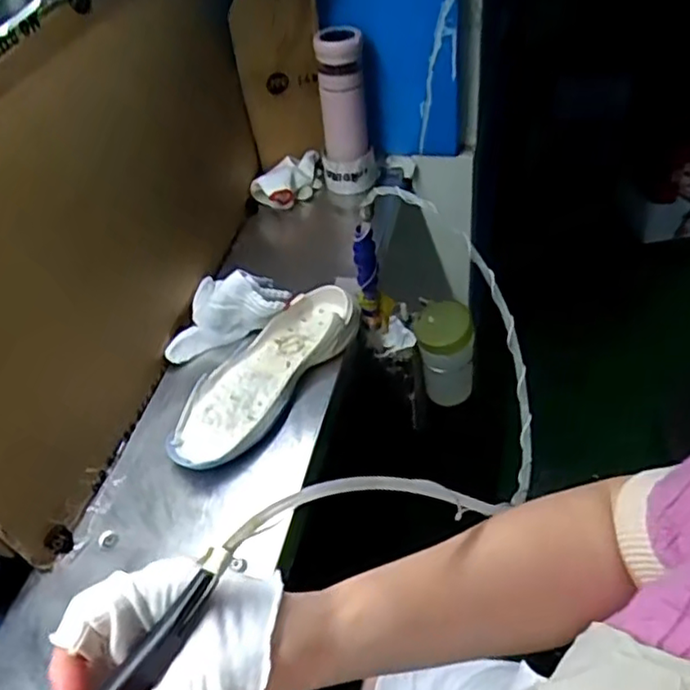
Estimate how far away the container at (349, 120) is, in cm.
97.4
